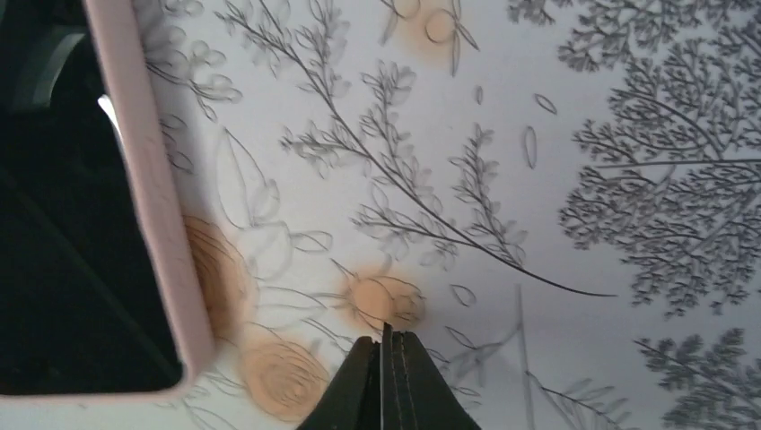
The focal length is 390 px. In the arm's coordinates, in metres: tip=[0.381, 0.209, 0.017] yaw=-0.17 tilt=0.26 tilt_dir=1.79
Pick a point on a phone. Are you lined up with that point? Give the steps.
Phone: pixel (107, 338)
Going straight down, the gripper lands at: (393, 339)
Gap right in the picture: about -0.076 m
Gap up in the picture: about 0.001 m
Picture right, in the arm's axes = (cos(yaw), sin(yaw)) = (cos(-0.17), sin(-0.17)) = (0.986, -0.169)
Picture up, in the arm's axes = (-sin(yaw), cos(yaw)) = (0.169, 0.986)
Move = gap right * picture right + gap up * picture up = -0.076 * (0.986, -0.169) + 0.001 * (0.169, 0.986) = (-0.075, 0.014) m
Target = tip + move = (0.381, 0.209) + (-0.075, 0.014) = (0.306, 0.223) m
Distance to move = sqrt((-0.075)^2 + 0.014^2) = 0.076 m
Lined up (within 0.02 m)? 0.076 >= 0.02, so no
